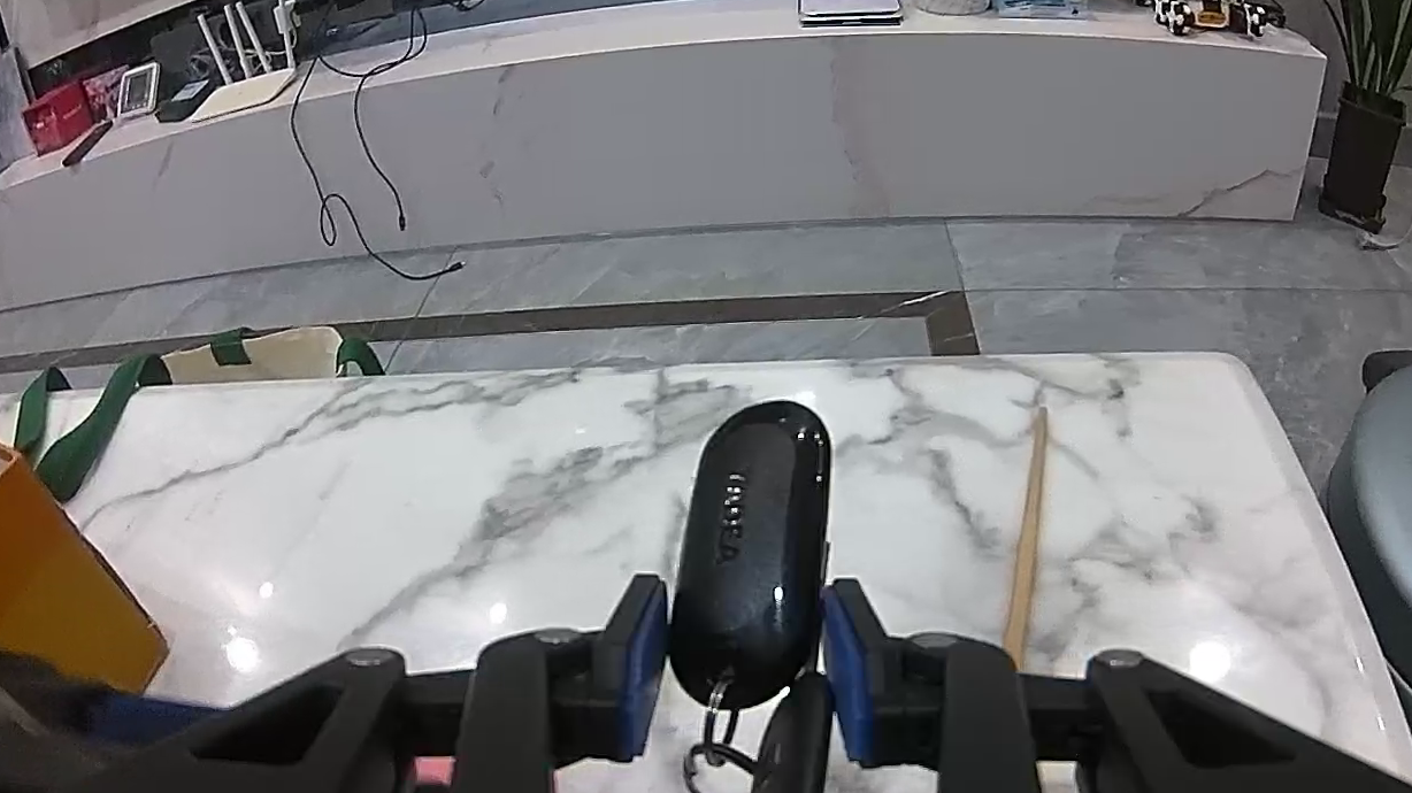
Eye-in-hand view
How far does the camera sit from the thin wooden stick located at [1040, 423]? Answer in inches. 14.2 in
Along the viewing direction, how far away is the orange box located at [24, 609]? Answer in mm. 225 mm
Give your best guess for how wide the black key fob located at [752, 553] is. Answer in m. 0.024 m
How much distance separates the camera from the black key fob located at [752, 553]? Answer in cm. 13.7 cm
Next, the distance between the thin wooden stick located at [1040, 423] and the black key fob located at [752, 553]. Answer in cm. 25.6 cm
